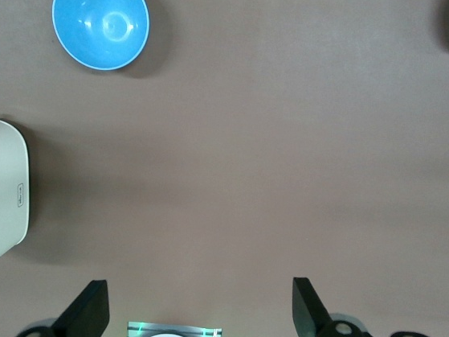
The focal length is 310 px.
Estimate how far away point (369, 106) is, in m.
0.53
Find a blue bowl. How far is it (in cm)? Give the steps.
Position in the image: (100, 16)
Edge pixels: (53, 20), (148, 20)
Size in pixels = 148 − 53 = 95 px
Actual size ≈ 13.5 cm
Depth = focal length × actual size / size in pixels = 310 × 13.5 / 95 = 44.1 cm
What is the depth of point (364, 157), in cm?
55.3
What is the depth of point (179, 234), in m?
0.59
